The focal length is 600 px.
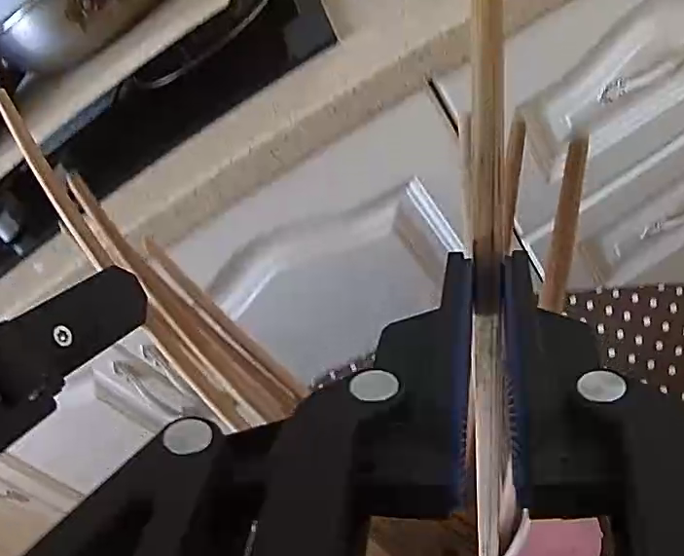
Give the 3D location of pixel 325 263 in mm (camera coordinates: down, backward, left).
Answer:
(-13, -570, 16)

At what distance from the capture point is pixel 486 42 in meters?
0.11

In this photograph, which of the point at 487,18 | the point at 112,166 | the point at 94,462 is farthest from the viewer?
the point at 94,462

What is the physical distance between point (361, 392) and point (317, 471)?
1.7 centimetres

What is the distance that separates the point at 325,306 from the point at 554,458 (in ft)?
1.78

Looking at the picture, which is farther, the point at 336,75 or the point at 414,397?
the point at 336,75

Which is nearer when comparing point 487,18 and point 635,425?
point 635,425

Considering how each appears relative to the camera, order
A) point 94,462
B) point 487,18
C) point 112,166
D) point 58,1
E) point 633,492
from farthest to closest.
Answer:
point 94,462 > point 112,166 > point 58,1 > point 487,18 > point 633,492

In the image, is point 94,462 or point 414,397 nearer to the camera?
point 414,397

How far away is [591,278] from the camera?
2.207ft

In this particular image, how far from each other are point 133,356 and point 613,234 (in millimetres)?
542

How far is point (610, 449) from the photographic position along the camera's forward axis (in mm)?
70

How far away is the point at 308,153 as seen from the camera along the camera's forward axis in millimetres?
471

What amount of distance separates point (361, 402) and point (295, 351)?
0.57 m

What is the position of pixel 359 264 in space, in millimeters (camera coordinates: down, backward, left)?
(-13, -579, -17)

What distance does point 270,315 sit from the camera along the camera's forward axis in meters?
0.60

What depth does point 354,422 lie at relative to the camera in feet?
0.26

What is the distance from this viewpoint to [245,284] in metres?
0.57

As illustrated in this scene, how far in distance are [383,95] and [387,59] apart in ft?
0.10

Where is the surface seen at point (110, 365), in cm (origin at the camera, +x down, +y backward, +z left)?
(10.6, -62.2, 25.4)

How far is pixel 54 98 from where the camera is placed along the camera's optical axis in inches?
23.38

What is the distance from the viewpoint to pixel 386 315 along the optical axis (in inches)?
25.08
